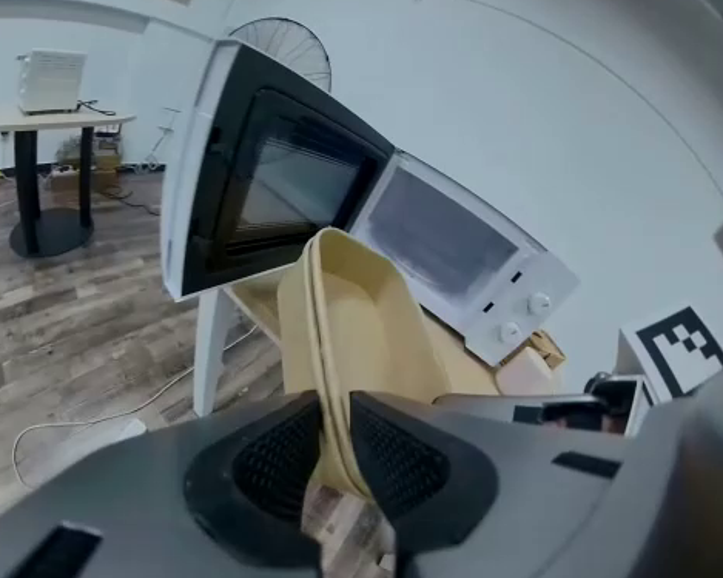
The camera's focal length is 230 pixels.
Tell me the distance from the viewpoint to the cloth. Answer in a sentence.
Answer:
No cloth in view, so I can't say.
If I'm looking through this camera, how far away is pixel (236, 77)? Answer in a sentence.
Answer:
Looking through the camera, pixel (236, 77) is about 110 millimeters away.
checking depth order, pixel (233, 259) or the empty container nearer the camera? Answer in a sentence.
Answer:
Between pixel (233, 259) and the empty container, the one that comes first in depth is the empty container.
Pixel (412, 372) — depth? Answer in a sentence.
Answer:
The range from the camera to pixel (412, 372) is 179 millimeters.
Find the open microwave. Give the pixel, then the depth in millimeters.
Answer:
(458, 248), 670 millimeters
